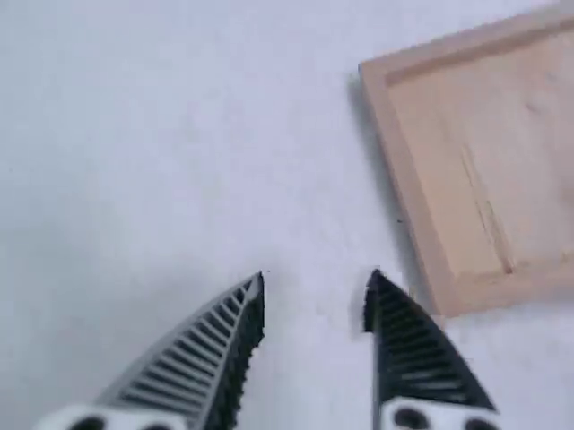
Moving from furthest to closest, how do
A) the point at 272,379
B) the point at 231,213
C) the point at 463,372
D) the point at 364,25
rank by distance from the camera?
the point at 364,25
the point at 231,213
the point at 272,379
the point at 463,372

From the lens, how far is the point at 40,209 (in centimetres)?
18.7

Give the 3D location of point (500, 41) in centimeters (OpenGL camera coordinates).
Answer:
(9.5, 7.7, -18.0)

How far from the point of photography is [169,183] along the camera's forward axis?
18.5 centimetres

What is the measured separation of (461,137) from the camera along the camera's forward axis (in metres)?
0.178

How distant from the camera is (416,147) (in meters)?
0.179

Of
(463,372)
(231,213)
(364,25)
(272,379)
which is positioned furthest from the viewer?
(364,25)

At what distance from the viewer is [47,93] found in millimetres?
208

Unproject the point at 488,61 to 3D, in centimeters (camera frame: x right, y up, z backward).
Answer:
(9.2, 7.0, -18.5)

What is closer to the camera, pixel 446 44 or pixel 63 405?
pixel 63 405

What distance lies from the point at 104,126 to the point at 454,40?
0.168 meters

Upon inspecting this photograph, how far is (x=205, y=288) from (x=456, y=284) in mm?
100

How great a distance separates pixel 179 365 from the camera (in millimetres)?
88

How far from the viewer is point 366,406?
0.150 meters

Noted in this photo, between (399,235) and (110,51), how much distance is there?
173mm

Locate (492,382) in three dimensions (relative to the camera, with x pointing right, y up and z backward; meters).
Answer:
(0.075, -0.061, -0.148)

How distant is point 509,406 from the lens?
0.146 meters

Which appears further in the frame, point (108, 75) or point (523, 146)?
point (108, 75)

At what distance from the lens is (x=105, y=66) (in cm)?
20.9

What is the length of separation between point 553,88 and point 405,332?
146 millimetres

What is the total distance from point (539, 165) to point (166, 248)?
162 millimetres

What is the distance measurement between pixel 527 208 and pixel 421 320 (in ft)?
0.312

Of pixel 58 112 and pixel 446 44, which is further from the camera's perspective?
pixel 58 112
